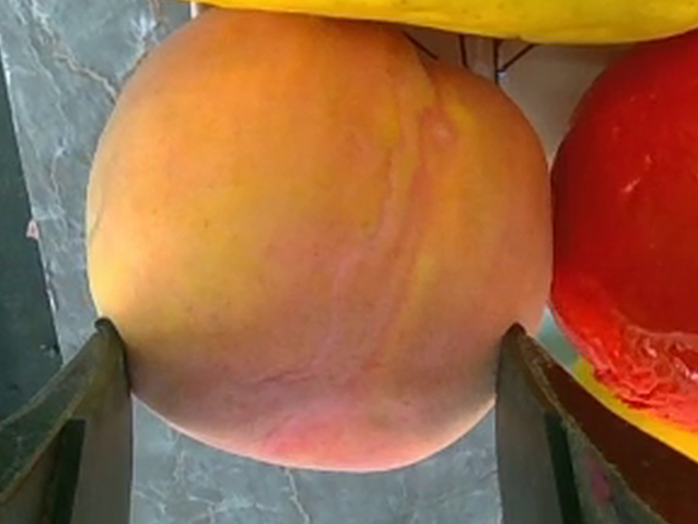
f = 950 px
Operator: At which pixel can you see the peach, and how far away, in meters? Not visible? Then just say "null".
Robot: (317, 233), 0.13 m
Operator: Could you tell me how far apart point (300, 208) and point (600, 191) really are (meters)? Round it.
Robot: That's roughly 0.05 m.
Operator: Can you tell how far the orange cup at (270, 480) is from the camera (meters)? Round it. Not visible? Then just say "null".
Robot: null
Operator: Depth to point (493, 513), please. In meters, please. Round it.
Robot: 0.33 m from the camera.
